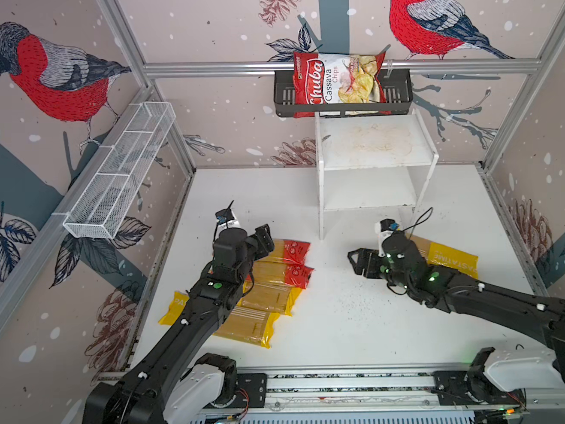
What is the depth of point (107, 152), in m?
0.768
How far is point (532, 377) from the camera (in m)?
0.536
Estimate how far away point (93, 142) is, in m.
0.778
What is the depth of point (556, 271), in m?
0.913
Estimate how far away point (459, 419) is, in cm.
71.0
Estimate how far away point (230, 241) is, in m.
0.619
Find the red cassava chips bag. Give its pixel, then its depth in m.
(318, 77), 0.881 m
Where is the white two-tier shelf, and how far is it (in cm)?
(382, 163), 78.2 cm
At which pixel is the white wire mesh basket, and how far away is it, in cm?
(125, 163), 81.7 cm
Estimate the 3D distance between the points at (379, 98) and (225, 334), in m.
0.768
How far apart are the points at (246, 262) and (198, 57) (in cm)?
65.3
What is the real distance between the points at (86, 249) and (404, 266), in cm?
74.2
